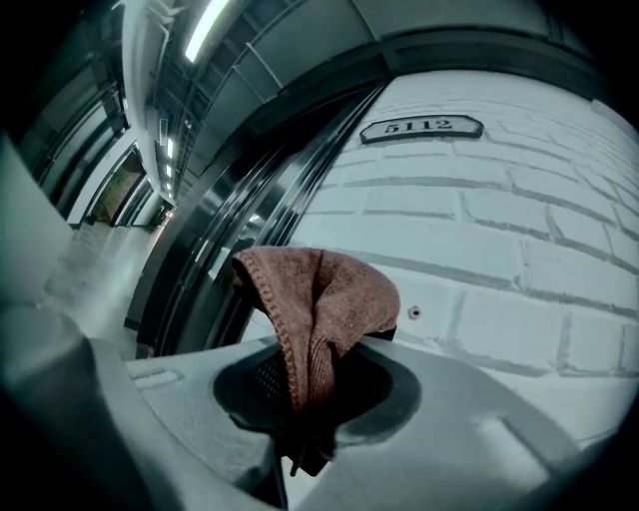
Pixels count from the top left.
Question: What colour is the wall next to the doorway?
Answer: The wall is white.

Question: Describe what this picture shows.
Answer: A fisheye view from a gripper shows it holding a reddish-brown knitted cloth in front of a white brick wall with a 5112 number plate, with a long lit corridor stretching away on the left.

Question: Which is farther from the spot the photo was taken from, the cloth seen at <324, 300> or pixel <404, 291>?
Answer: Pixel <404, 291>

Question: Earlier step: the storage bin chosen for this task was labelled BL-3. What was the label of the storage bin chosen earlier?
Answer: The chosen storage bin was labelled BL-3.

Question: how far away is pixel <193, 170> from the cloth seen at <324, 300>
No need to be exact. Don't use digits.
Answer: Four thousand nine hundred seventy-seven millimetres

